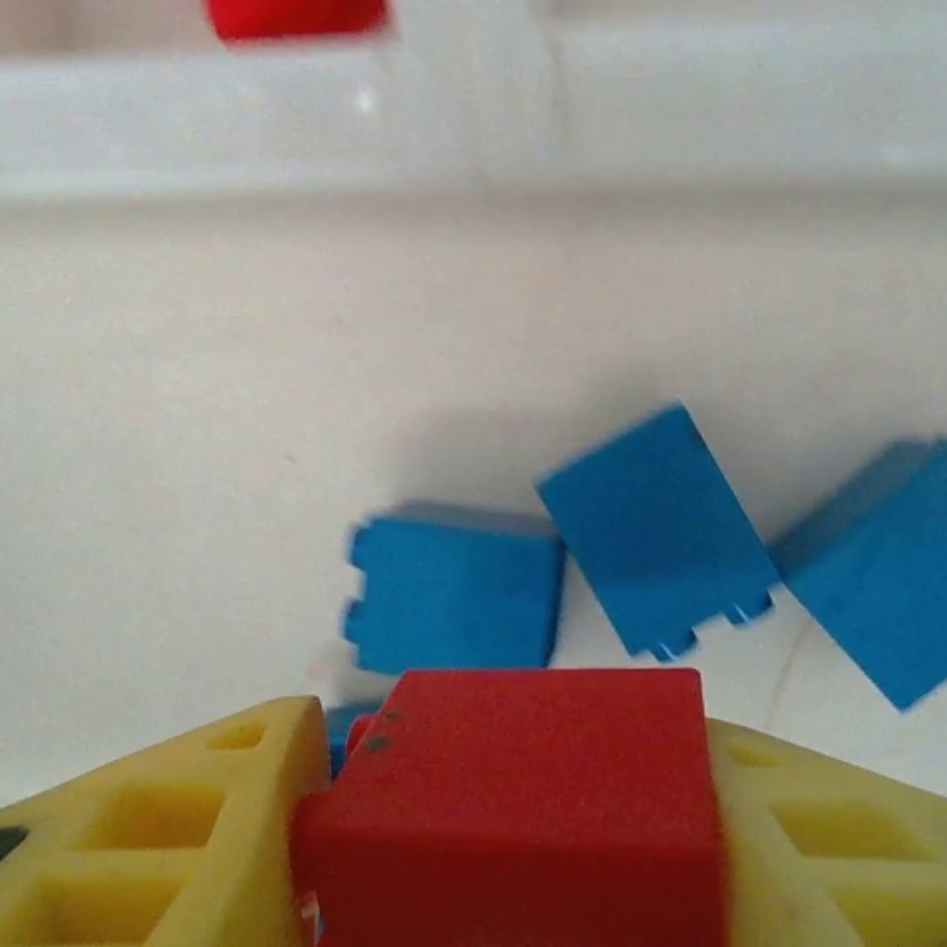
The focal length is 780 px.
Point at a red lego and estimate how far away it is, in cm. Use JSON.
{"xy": [508, 807], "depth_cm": 6.7}
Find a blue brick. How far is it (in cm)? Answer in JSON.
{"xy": [920, 567], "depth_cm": 13.7}
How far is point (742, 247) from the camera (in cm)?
16.6
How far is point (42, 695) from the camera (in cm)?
20.8
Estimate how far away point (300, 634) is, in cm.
19.2
